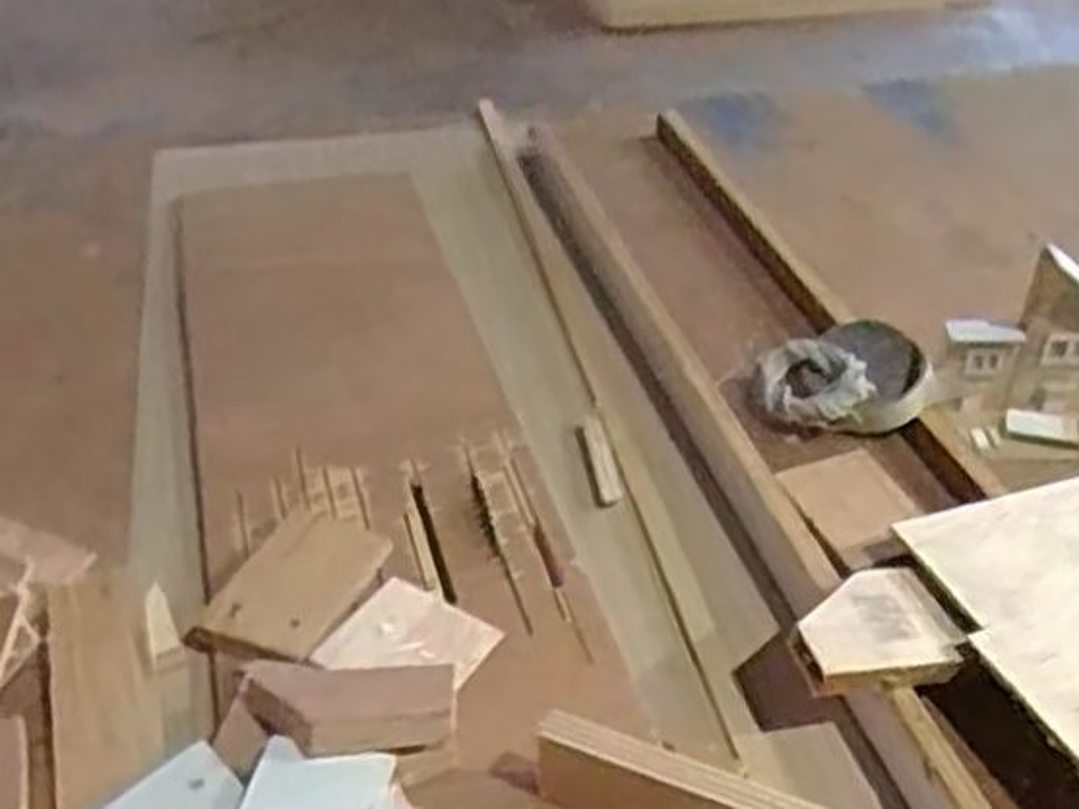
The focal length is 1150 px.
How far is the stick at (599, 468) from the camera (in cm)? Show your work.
Edge pixels: (587, 415), (612, 508)
Real size: about 6.7 cm
Apparent size = sqrt((612 - 587)^2 + (508 - 415)^2) = 96 px
Depth = focal length * real size / apparent size = 1150 * 6.7 / 96 = 80.3 cm
